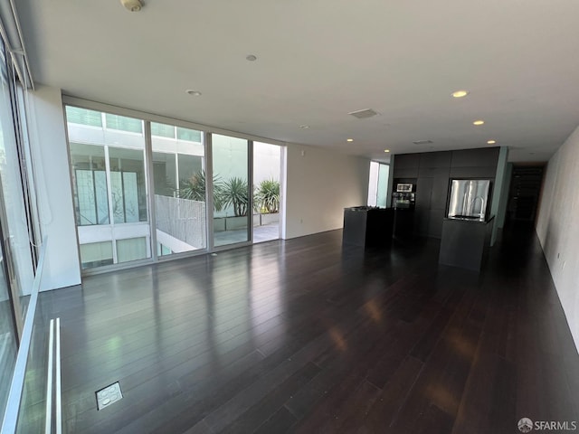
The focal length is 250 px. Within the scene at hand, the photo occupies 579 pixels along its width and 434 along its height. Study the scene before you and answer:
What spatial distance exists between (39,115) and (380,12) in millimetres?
3933

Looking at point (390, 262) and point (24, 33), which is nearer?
point (24, 33)

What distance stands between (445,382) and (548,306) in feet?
8.38

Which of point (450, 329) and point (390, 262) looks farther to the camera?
point (390, 262)

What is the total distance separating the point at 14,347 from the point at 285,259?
3.79m

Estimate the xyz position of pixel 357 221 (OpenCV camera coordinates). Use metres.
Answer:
(1.72, 0.10, 6.31)

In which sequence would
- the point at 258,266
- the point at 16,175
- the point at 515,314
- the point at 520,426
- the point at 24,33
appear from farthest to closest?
the point at 258,266 > the point at 515,314 > the point at 16,175 > the point at 24,33 > the point at 520,426

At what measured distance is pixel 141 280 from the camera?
3.80 metres

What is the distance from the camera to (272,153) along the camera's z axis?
28.8ft

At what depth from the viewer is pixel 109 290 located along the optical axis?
3414 mm

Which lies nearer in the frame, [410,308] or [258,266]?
[410,308]

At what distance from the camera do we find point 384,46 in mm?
1960

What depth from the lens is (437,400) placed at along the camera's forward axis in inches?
69.8

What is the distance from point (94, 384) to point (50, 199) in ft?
8.53

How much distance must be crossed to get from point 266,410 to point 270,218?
750cm

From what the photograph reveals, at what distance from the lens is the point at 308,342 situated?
2414 mm

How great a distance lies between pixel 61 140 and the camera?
10.7 ft

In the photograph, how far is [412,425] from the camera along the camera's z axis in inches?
62.7

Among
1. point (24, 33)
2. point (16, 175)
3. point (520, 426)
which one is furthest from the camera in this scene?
point (16, 175)

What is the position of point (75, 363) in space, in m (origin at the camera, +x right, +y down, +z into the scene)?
(-1.77, 1.21, 2.07)

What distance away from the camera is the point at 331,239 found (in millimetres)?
7090

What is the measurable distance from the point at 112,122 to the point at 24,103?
3.45 feet

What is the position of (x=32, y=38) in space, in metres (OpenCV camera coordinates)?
(-2.02, -1.40, 1.96)
